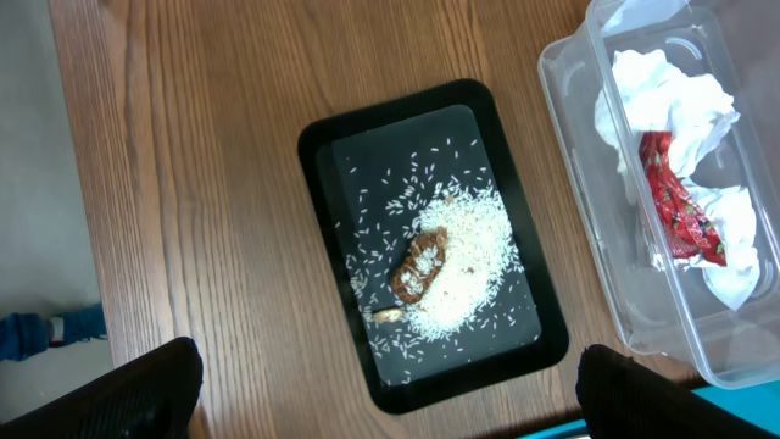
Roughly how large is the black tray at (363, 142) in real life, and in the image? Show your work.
Actual span: about 28.7 cm
Edges: (388, 102), (476, 388)
Span in pixels = sqrt((476 - 388)^2 + (388 - 102)^2) = 299 px
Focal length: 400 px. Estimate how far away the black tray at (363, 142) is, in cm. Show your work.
Distance = focal length * actual span / span in pixels = 400 * 28.7 / 299 = 38.4 cm
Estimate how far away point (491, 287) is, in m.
0.389
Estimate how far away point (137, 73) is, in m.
0.399
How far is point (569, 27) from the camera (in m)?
0.410
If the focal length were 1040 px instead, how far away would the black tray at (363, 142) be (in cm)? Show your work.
Distance = focal length * actual span / span in pixels = 1040 * 28.7 / 299 = 99.8 cm
